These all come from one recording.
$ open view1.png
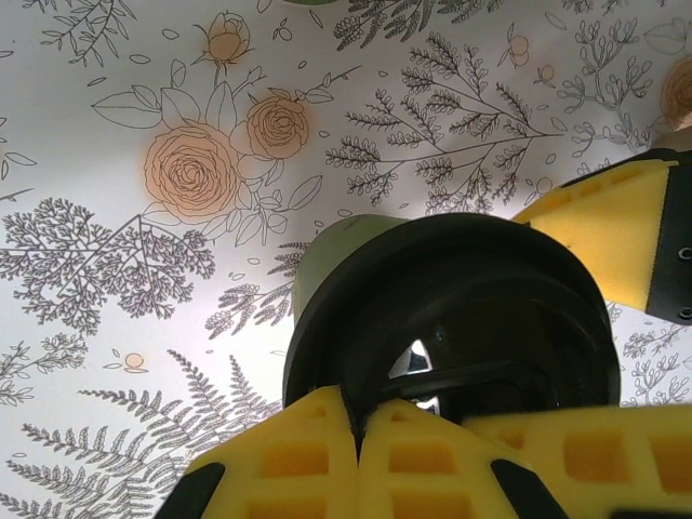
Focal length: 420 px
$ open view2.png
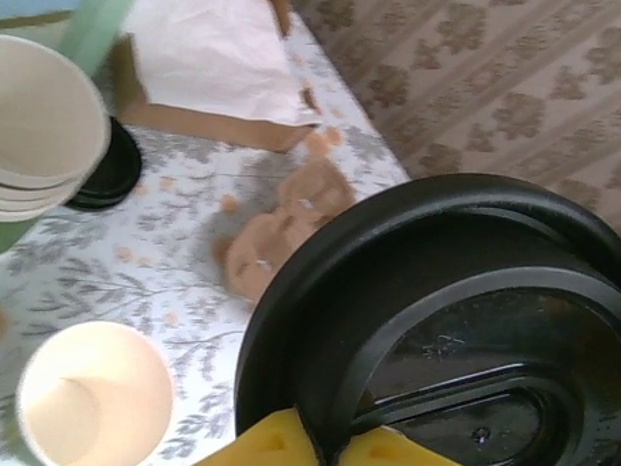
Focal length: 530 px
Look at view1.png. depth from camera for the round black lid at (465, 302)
The round black lid at (465, 302) sits about 84 millimeters away.

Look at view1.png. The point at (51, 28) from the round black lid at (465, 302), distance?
~182 millimeters

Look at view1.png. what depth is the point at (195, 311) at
That's 195 millimeters.

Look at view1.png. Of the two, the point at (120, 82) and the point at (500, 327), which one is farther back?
The point at (120, 82) is more distant.

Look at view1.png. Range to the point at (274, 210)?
I'd estimate 192 millimeters.

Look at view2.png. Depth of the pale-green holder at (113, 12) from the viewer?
Estimated at 408 millimeters.

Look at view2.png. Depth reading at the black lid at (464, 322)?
It's about 85 millimeters away.

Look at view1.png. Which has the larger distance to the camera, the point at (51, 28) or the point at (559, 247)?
That's the point at (51, 28).

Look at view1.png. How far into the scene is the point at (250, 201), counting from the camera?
It's 189 millimeters away.

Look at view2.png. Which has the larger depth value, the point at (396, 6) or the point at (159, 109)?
Looks like the point at (396, 6).

